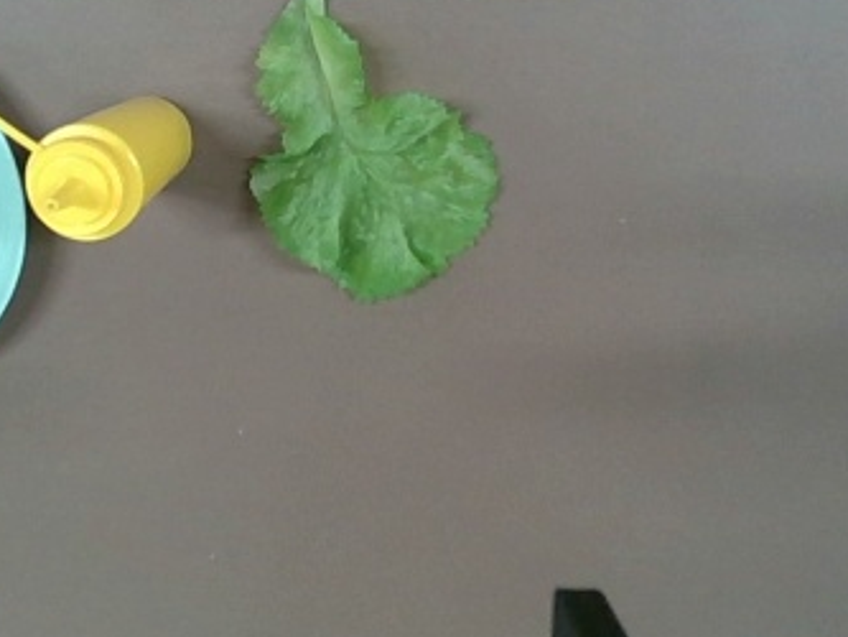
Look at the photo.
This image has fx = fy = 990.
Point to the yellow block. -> I can't answer that: there isn't a yellow block in the photo.
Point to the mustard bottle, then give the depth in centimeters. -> (105, 166), 38.4 centimeters
